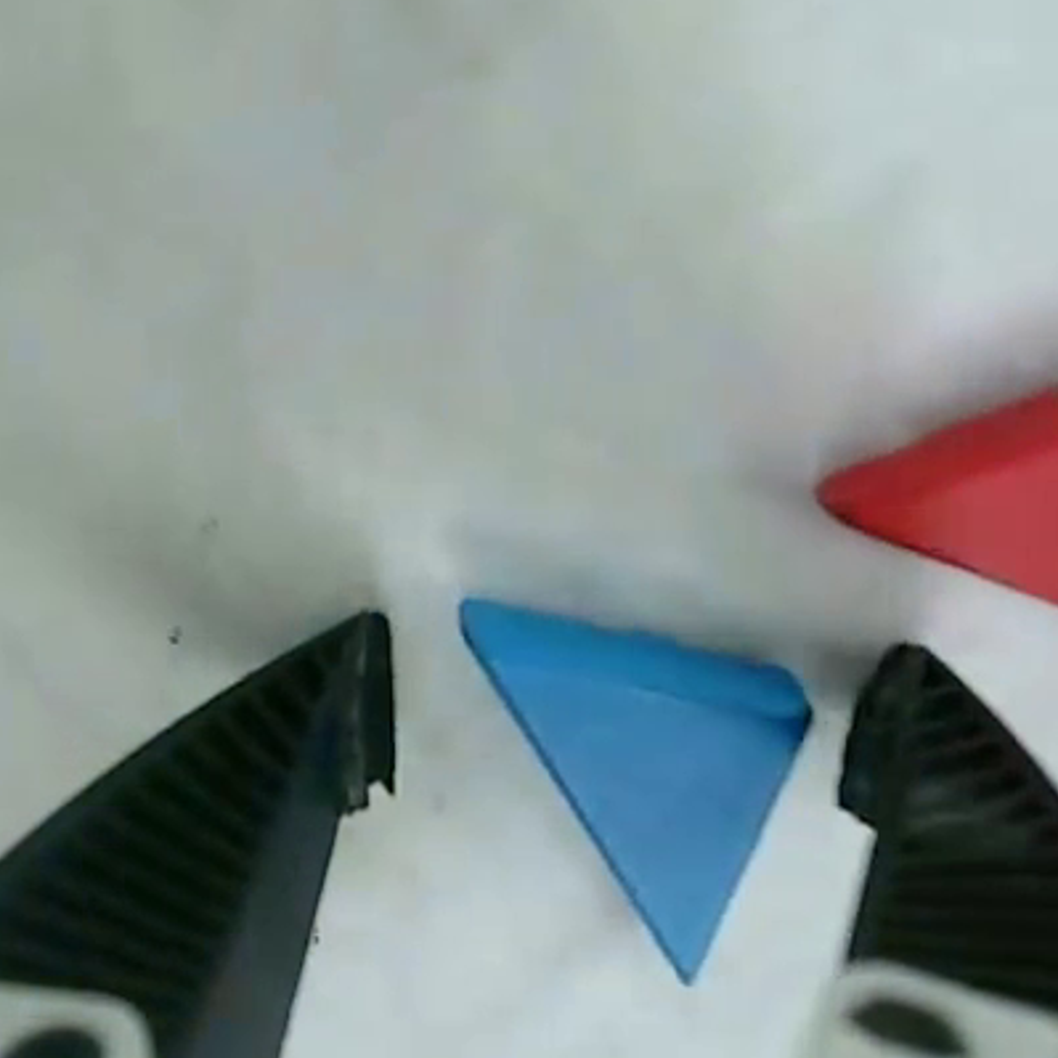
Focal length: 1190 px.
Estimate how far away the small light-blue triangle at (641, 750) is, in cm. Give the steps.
True size: about 2.5 cm
Edges: (566, 798), (774, 666)
Size in the image = sqrt((774 - 566)^2 + (798 - 666)^2) = 246 px
Depth = focal length * true size / size in the image = 1190 * 2.5 / 246 = 12.1 cm
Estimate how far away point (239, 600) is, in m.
0.125
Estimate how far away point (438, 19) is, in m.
0.097
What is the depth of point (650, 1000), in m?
0.145
